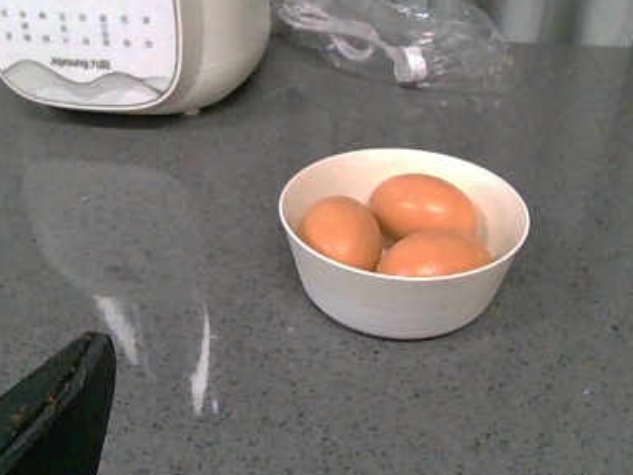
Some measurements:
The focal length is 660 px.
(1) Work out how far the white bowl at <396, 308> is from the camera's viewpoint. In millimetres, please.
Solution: 284 mm.
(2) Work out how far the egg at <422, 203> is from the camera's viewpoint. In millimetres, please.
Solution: 331 mm.
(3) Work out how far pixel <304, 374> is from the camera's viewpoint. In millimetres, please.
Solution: 287 mm.
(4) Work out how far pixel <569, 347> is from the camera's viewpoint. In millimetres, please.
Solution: 301 mm.
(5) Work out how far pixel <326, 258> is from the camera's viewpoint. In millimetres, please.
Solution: 281 mm.
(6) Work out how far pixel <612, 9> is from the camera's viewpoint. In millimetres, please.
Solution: 673 mm.
